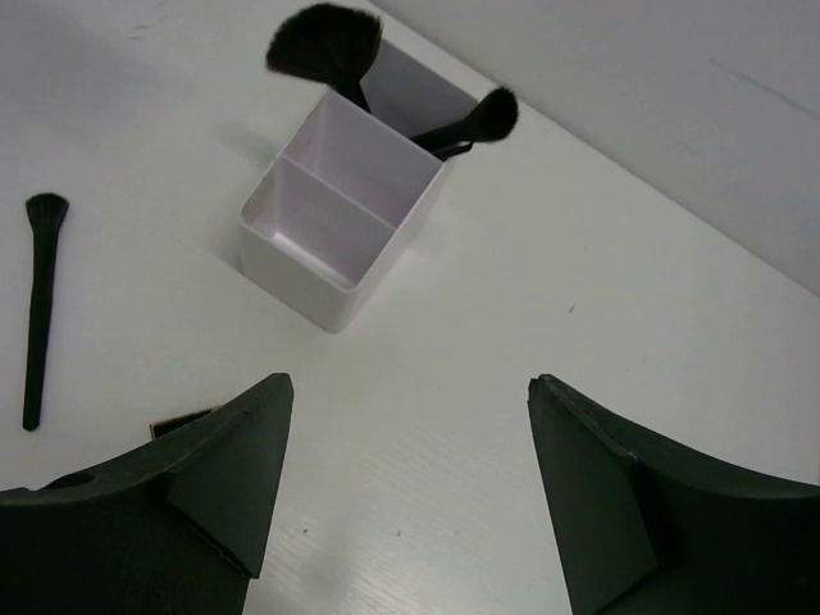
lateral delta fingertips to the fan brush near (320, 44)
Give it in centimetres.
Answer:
left: 5.5 centimetres
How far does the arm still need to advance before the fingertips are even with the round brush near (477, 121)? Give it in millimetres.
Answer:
214 millimetres
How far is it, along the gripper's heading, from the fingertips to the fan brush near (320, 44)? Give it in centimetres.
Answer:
24.2 centimetres
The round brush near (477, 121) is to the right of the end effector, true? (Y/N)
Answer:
Y
